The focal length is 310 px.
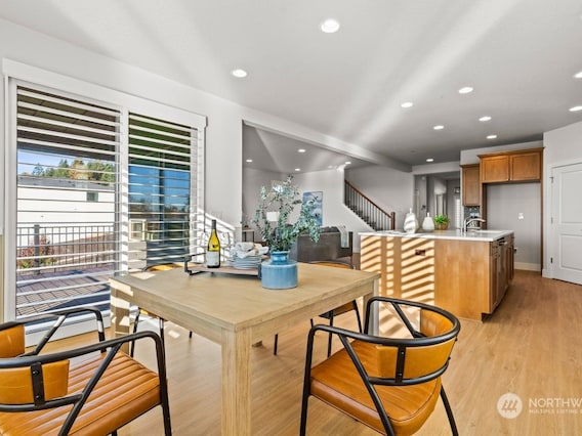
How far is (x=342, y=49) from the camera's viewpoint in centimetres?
287

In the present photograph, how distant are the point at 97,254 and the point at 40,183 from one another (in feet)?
2.55

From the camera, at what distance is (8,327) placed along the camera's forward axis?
4.01ft

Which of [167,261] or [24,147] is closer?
[24,147]

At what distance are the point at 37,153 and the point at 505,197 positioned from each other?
7994mm

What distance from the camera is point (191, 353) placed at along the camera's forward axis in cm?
254

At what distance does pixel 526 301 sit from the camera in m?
4.03

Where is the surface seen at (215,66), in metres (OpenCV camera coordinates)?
(-0.78, -1.58, 3.21)

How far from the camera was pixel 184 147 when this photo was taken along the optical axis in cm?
369

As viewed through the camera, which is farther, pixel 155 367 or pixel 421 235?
pixel 421 235

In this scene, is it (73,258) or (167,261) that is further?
(167,261)

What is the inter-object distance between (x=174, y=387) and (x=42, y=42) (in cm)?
305

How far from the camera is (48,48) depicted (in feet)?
8.93

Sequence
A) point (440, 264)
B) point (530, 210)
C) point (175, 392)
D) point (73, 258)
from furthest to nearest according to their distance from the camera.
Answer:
point (530, 210) > point (440, 264) > point (73, 258) > point (175, 392)

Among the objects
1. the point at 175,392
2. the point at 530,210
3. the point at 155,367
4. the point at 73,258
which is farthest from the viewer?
the point at 530,210

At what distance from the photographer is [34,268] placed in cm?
265

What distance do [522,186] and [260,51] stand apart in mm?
6381

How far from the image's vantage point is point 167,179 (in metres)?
3.57

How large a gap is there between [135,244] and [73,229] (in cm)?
58

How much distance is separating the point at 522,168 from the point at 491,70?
11.9 ft

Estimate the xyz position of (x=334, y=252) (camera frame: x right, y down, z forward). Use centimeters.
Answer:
(99, 78, 698)

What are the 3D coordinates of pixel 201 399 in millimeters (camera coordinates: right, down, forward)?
(-551, 1120, 1906)

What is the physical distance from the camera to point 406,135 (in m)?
5.91
